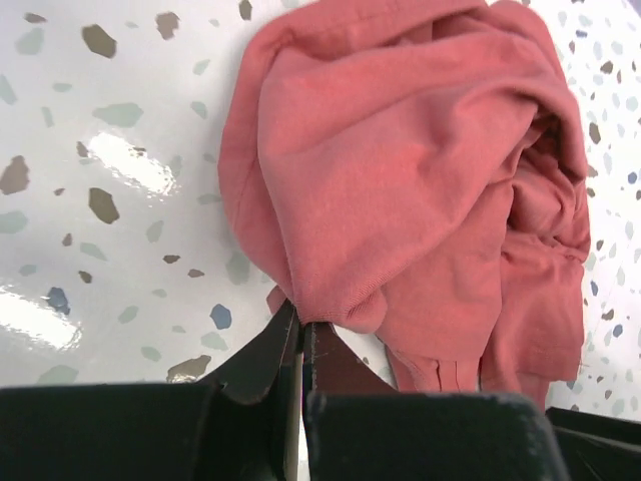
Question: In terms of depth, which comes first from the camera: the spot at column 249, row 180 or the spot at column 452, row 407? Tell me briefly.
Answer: The closer one is the spot at column 452, row 407.

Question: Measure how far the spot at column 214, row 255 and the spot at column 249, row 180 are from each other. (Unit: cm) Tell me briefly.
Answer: About 5.3 cm, straight-line.

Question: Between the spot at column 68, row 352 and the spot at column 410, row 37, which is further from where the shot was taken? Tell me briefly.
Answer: The farther one is the spot at column 410, row 37.

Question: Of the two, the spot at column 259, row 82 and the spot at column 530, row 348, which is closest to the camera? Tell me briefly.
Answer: The spot at column 259, row 82 is the nearer one.

